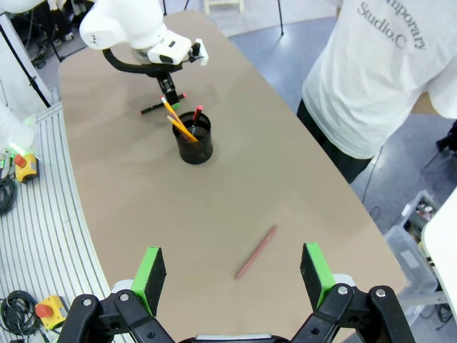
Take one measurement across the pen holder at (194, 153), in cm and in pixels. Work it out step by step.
Actual size ≈ 12.0 cm
Edges: (190, 111), (194, 163)
Apparent size = sqrt((194 - 190)^2 + (163 - 111)^2) = 52 px
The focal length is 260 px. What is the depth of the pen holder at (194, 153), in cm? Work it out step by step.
Depth = focal length * actual size / apparent size = 260 * 12.0 / 52 = 60.0 cm
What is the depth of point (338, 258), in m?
0.52
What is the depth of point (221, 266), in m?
0.51
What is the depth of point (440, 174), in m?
1.67
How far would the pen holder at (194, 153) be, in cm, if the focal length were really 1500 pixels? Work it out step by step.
Depth = focal length * actual size / apparent size = 1500 * 12.0 / 52 = 346.2 cm
